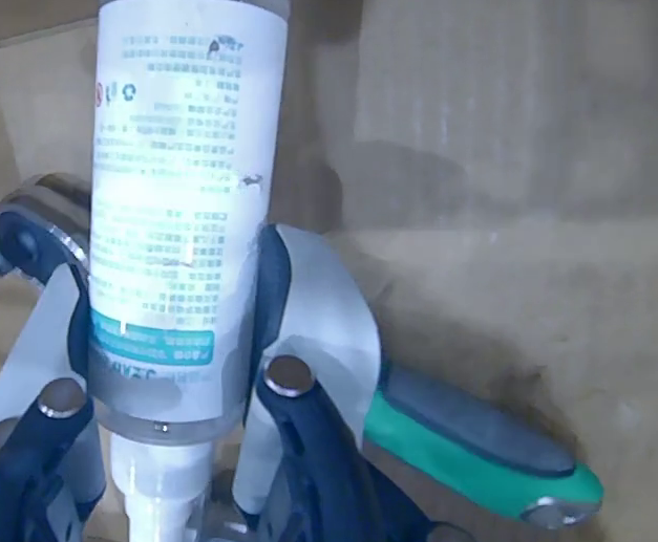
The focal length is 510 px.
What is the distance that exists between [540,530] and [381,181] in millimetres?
135

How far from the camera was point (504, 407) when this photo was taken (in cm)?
18.1

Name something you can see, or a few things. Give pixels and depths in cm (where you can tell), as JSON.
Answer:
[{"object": "clear spray bottle", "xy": [186, 176]}, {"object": "ratchet wrench", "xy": [479, 449], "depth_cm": 15.6}]

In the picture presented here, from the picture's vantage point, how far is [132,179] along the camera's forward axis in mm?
91

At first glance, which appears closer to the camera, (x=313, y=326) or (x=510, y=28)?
(x=313, y=326)

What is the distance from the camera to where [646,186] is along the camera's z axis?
0.505 feet

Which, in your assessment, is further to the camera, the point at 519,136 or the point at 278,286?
the point at 519,136

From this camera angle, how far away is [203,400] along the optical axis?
0.343 feet

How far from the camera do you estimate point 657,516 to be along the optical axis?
192 millimetres

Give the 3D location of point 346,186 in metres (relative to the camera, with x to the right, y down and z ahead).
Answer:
(0.005, -0.024, 0.159)

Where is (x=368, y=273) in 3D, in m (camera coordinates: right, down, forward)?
(0.011, 0.003, 0.169)

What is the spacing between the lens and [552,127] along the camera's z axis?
0.150 meters

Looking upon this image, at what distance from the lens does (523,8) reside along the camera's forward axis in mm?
140

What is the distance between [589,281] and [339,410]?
0.337 feet

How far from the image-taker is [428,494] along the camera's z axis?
197 mm

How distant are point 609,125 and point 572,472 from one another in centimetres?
9.4

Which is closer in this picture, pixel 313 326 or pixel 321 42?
pixel 313 326
